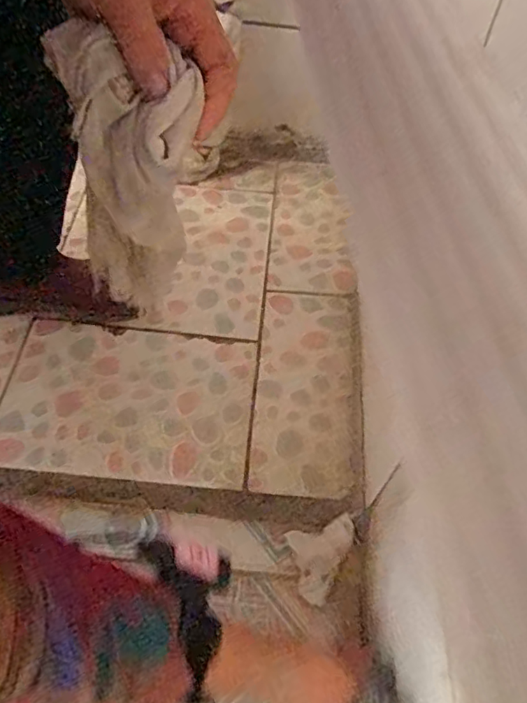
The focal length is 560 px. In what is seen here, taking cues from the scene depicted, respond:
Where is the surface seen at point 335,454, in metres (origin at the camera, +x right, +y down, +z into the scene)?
(0.083, 0.119, 0.645)

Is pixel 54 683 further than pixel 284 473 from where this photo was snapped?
No

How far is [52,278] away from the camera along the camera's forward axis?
0.725m

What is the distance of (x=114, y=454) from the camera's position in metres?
0.642

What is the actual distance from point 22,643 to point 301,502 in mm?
366

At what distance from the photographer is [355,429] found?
66.4cm

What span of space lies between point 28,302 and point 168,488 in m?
0.314

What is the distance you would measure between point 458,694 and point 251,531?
280 millimetres

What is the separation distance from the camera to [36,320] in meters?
0.729

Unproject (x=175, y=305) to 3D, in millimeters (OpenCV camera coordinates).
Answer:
(-121, -63, 767)

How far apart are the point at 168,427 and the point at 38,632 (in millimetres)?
372

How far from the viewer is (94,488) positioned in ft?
2.012

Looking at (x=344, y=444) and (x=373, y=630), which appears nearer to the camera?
(x=373, y=630)

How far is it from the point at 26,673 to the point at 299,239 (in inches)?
26.86

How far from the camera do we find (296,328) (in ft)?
2.483

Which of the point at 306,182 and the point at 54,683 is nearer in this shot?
the point at 54,683

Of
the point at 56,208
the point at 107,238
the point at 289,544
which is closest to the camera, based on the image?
the point at 107,238

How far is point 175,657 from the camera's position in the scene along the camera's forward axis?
1.141ft

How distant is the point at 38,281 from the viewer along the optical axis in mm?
727

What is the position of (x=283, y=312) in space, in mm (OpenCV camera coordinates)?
(28, -55, 775)

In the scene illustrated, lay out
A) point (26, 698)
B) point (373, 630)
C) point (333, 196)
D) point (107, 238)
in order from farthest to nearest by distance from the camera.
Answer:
point (333, 196) > point (373, 630) > point (107, 238) > point (26, 698)

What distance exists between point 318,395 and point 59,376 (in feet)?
1.061

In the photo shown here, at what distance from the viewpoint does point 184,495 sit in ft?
2.019
